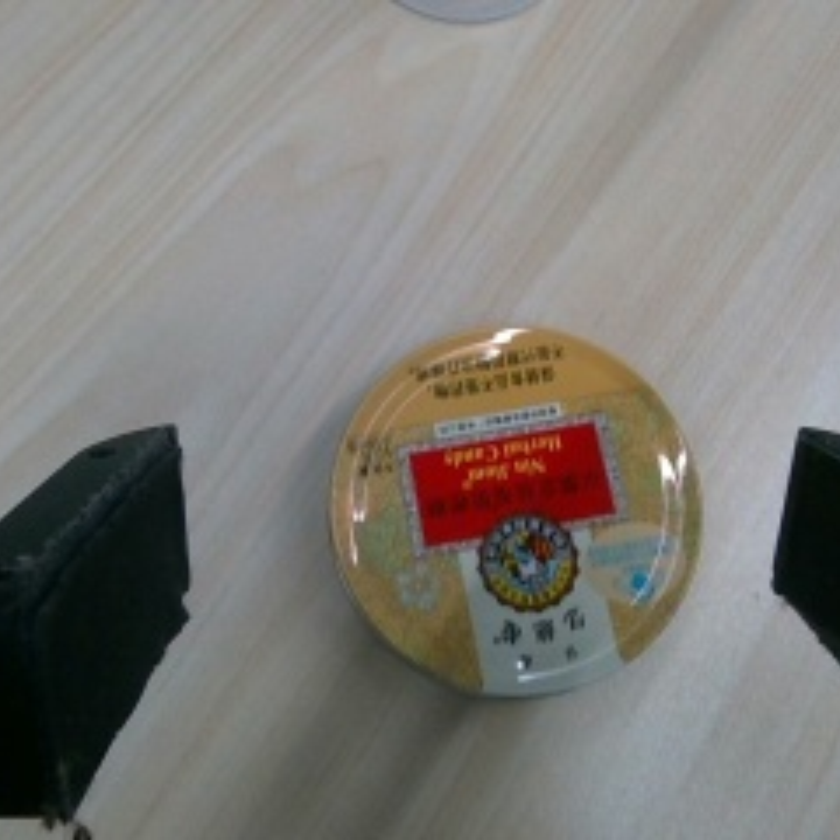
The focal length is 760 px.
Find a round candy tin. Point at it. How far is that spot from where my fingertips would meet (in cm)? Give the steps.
Where the fingertips would meet: pixel (481, 470), depth ≈ 11.4 cm
Round candy tin: pixel (516, 498), depth ≈ 14.2 cm
Forward = object depth − fingertip depth = 14.2 − 11.4 = 2.8 cm
Right of the fingertips ≈ 0.9 cm
Down from the fingertips ≈ 0.7 cm
Total distance = √(forward² + right² + down²) = √(2.8² + 0.9² + 0.7²) = 3.0 cm
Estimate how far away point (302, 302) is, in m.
0.178
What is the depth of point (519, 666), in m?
0.134
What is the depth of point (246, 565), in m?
0.162
